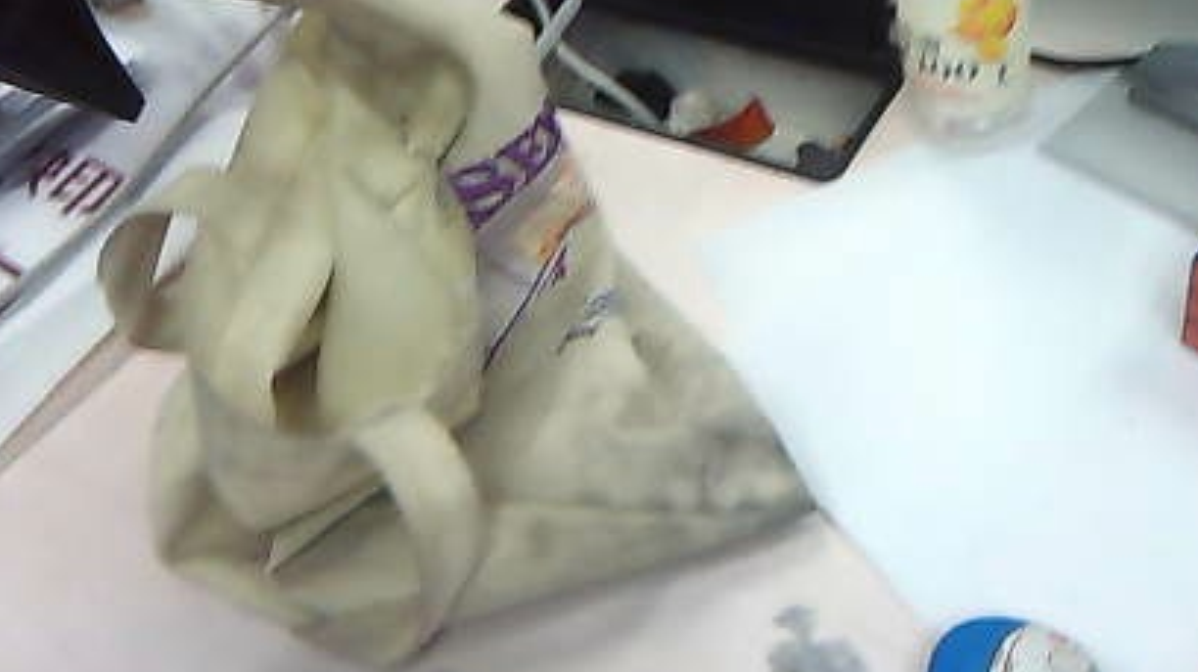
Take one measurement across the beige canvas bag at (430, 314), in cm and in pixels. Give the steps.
True span ≈ 21.2 cm
Edge pixels: (153, 485), (596, 213)
Span in the image = sqrt((596 - 153)^2 + (485 - 213)^2) = 520 px
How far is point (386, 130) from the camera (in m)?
0.47
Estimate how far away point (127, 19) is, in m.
0.83
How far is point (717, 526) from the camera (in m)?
0.53
